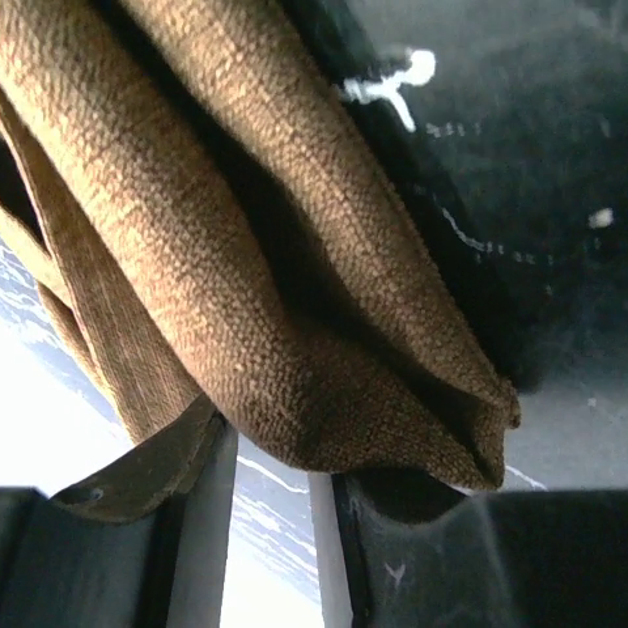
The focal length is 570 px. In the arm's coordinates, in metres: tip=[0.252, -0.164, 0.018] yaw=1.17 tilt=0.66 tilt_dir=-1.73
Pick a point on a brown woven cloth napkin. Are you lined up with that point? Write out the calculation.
Brown woven cloth napkin: at (241, 288)
Where the gripper would land if it went straight down: (285, 367)
Gap right in the picture ≈ 0.006 m (measured in the arm's xy plane; from this camera angle, the point appears left of the landing spot)
Gap up in the picture ≈ 0.065 m
Picture right, in the arm's axes = (cos(yaw), sin(yaw)) = (cos(1.17), sin(1.17)) = (0.390, 0.921)
Picture up, in the arm's axes = (-sin(yaw), cos(yaw)) = (-0.921, 0.390)
Move = gap right × picture right + gap up × picture up = 0.006 × (0.390, 0.921) + 0.065 × (-0.921, 0.390) = (-0.058, 0.031) m
New position = tip + move = (0.252, -0.164) + (-0.058, 0.031) = (0.194, -0.133) m
Distance to move = √((-0.058)² + 0.031²) = 0.066 m
Lined up (within 0.02 m)? 0.066 ≥ 0.02, so no
